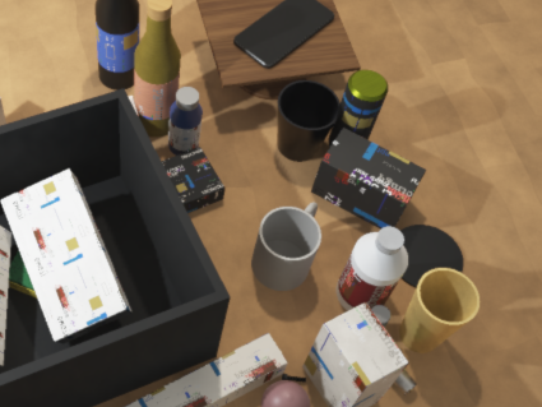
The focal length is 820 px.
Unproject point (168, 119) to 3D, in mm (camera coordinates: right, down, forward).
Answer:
(-141, -117, 1135)

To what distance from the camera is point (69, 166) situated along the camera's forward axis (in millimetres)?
1038

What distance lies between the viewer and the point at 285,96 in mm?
1129

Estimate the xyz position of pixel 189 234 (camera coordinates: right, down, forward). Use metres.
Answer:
(-0.088, 0.033, 0.888)

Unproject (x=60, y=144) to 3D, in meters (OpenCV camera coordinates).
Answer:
(-0.258, -0.072, 0.992)

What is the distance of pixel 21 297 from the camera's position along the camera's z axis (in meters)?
0.997

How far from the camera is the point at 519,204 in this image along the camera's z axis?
46.58 inches

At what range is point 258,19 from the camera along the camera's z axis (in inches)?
46.41

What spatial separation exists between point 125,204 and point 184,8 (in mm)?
377

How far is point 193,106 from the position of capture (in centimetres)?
106.7

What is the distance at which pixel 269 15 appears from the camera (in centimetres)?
118.5

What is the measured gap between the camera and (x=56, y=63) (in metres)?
1.205

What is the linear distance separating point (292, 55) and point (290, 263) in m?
0.325

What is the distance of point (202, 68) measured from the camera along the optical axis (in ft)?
4.058
